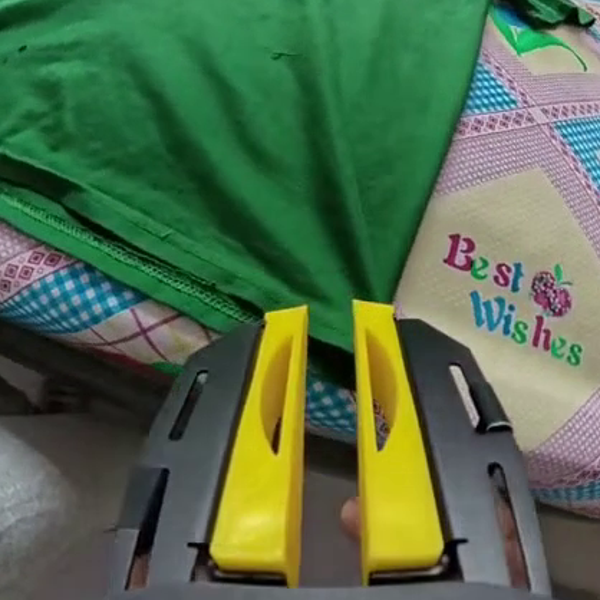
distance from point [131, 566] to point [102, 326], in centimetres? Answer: 18.2
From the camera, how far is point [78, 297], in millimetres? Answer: 212
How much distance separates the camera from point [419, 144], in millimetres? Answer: 270
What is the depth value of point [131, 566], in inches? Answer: 2.2
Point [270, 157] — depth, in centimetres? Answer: 24.9
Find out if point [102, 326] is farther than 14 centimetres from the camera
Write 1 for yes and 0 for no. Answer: 1
